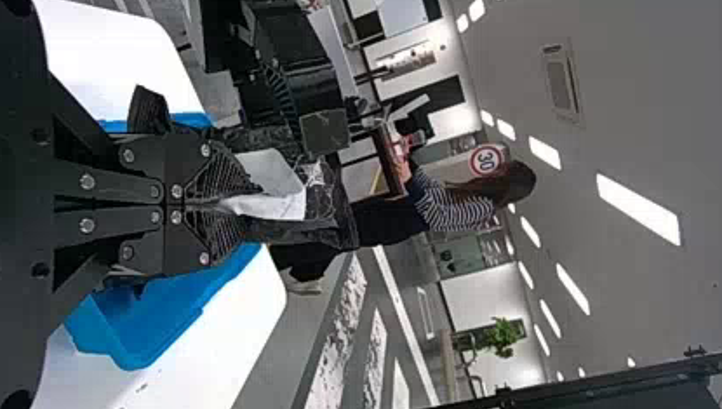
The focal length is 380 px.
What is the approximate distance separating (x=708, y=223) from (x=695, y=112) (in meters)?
0.775

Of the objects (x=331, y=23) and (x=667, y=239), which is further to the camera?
(x=667, y=239)

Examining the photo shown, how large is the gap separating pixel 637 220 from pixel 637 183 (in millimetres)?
335

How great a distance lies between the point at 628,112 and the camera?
3.049m

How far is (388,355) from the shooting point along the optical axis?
4.261 metres

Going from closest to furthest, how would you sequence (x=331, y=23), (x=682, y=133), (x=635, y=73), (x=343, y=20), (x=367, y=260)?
1. (x=331, y=23)
2. (x=682, y=133)
3. (x=635, y=73)
4. (x=367, y=260)
5. (x=343, y=20)

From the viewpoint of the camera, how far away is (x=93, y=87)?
0.492 meters

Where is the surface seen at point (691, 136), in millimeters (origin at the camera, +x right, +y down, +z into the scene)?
(2231, -459, 2472)

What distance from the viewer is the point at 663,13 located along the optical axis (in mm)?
2444

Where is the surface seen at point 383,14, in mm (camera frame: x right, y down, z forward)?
(414, -3468, 6835)

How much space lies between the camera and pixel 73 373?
0.374 metres

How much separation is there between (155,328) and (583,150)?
173.37 inches

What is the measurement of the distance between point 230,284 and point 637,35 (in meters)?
3.398

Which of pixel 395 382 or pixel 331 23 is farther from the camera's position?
pixel 395 382

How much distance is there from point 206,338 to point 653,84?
3.384 m

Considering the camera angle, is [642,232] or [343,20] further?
[343,20]

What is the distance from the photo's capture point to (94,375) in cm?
39.2

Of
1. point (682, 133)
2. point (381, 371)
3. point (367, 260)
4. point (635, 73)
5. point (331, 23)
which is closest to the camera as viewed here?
point (331, 23)

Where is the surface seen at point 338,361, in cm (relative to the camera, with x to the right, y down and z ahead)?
(-17.5, 121.5, 293.3)

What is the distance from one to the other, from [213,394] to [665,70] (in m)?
3.315

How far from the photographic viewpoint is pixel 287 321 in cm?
239.8

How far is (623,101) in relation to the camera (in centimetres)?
307.8

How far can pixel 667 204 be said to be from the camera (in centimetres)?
289.6
